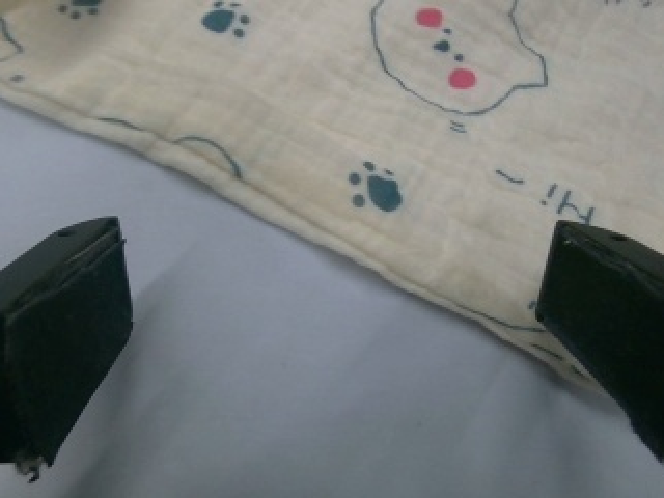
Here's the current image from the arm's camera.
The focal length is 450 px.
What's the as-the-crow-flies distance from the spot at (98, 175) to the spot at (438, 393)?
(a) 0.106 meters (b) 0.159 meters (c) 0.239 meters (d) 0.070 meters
(a)
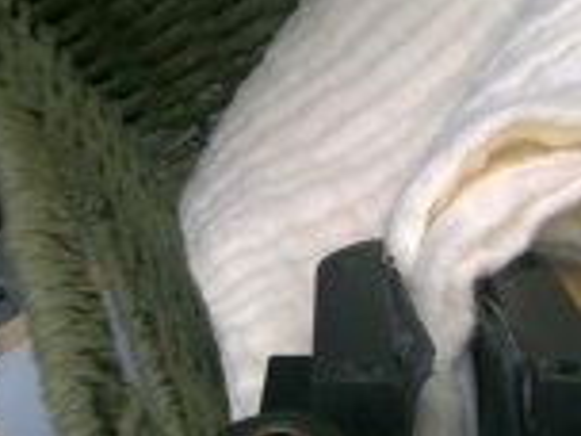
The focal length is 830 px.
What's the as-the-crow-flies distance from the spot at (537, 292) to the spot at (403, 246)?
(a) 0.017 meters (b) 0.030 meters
(a)
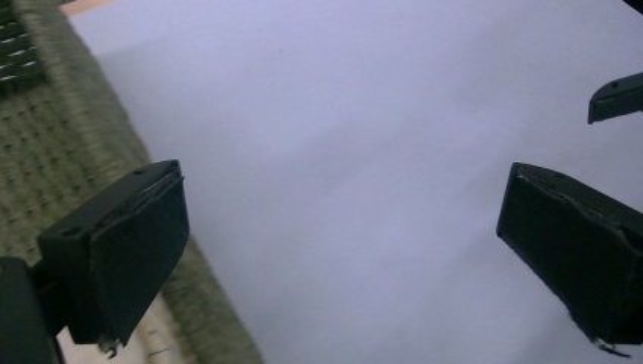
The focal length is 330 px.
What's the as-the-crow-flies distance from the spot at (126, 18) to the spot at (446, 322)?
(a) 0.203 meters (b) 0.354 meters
(b)
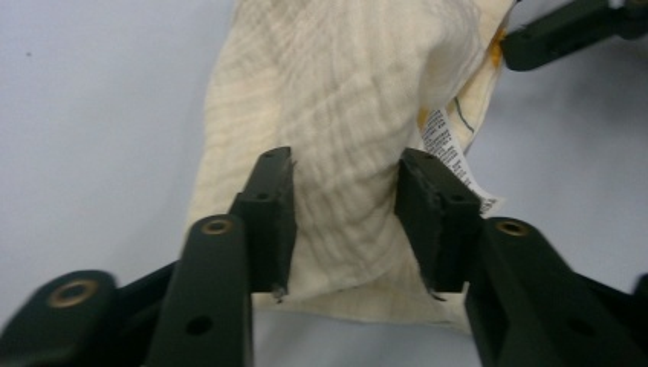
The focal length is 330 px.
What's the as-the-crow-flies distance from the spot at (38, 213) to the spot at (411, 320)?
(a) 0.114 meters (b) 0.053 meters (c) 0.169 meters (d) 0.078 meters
(c)
